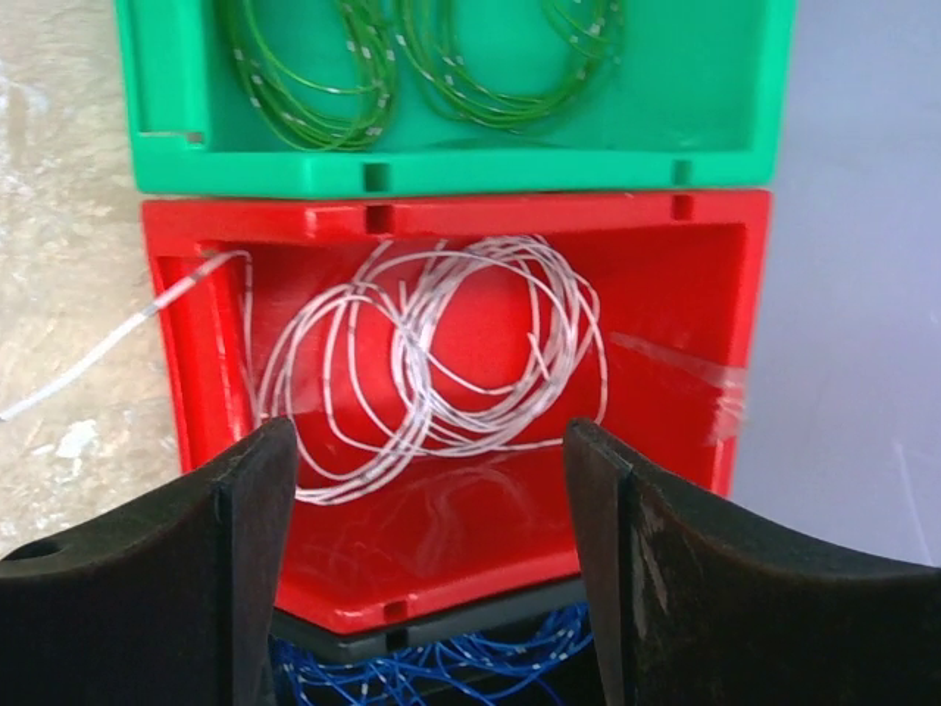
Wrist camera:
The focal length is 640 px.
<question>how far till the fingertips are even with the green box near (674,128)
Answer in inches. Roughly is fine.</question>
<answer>4</answer>
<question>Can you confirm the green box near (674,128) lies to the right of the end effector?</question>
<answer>yes</answer>
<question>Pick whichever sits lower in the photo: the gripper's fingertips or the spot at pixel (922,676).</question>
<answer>the spot at pixel (922,676)</answer>
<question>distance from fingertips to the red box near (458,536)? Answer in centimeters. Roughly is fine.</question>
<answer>8</answer>
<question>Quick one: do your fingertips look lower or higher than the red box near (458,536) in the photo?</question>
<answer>higher</answer>
